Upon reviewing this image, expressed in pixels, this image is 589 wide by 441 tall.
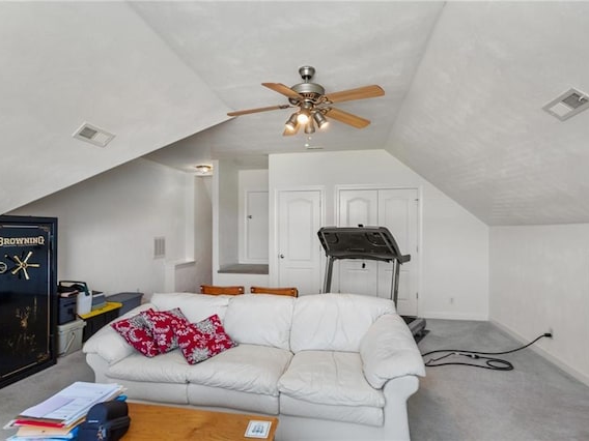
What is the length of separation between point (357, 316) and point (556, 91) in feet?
6.58

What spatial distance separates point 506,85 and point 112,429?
2.79 metres

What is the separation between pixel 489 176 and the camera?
11.7 feet

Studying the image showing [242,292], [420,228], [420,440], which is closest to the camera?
[420,440]

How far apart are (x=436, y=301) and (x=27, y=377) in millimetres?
5161

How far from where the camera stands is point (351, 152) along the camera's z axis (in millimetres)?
5765

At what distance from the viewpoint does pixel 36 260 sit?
342cm

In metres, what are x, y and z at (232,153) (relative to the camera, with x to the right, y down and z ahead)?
(-0.98, -1.06, 5.65)

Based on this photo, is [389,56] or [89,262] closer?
[389,56]

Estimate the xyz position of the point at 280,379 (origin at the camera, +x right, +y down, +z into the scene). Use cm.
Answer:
(-9, 103, 231)

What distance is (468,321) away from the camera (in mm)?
5309

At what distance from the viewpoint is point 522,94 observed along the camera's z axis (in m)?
2.13

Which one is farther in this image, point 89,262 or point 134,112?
point 89,262

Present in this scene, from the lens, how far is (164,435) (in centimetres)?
173

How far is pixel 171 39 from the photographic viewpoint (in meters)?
2.27

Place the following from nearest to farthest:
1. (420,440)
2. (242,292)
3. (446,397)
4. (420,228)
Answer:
(420,440)
(446,397)
(242,292)
(420,228)

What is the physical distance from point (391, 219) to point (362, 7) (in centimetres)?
407

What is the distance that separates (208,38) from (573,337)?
158 inches

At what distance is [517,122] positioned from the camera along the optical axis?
2397 millimetres

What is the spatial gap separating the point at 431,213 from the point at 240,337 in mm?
3777

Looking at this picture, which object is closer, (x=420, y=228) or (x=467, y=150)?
(x=467, y=150)

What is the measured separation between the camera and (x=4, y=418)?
8.53 feet

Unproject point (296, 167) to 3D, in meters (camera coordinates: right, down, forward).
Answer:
(0.02, -0.88, 5.91)
